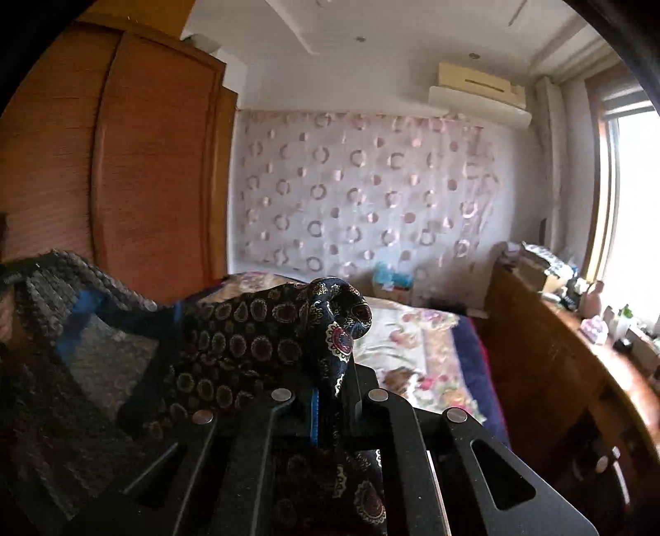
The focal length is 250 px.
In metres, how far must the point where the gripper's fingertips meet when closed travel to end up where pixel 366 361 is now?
0.947

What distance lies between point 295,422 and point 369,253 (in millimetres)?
2170

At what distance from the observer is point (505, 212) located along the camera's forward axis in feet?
5.728

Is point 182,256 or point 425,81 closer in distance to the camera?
point 182,256

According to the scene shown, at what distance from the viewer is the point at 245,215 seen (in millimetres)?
2360

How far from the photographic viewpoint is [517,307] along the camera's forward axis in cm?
141.7

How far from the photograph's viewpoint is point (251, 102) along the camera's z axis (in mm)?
1952

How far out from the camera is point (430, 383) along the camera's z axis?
90.0cm

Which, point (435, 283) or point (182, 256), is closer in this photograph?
point (182, 256)

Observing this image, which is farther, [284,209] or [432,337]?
[284,209]

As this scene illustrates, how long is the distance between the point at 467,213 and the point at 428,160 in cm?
53.7

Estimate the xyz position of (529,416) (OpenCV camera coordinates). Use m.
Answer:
(1.112, 0.735, 0.954)

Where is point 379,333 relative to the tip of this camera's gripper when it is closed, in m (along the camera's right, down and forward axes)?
(0.244, 0.206, 1.085)

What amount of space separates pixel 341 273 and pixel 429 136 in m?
1.426

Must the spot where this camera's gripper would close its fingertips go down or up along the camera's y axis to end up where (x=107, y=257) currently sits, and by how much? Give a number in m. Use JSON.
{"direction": "up", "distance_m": 0.141}

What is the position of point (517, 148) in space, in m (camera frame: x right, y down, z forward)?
(1.591, -1.139, 1.513)

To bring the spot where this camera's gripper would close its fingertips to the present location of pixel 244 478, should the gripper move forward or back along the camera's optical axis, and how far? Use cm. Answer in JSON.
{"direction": "back", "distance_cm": 8.5}

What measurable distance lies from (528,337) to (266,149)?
252.0 cm

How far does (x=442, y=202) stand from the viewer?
1.871m

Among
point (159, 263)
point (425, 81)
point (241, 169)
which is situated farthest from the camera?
point (241, 169)

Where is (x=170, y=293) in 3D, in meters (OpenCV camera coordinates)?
(-0.831, 0.053, 1.177)

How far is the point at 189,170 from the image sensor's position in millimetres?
1125

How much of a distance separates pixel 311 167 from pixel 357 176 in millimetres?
409

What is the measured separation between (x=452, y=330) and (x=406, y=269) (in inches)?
37.34

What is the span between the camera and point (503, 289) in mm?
1675

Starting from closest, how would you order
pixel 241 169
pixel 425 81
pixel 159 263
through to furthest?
1. pixel 159 263
2. pixel 425 81
3. pixel 241 169

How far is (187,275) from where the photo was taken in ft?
4.239
